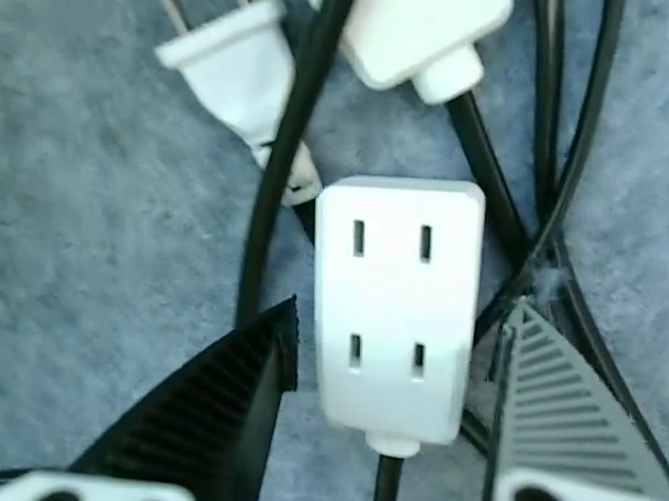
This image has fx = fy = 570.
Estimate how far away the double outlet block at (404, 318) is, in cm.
11.0
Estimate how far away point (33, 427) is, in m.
0.15
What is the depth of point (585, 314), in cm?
12.5
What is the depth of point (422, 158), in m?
0.12
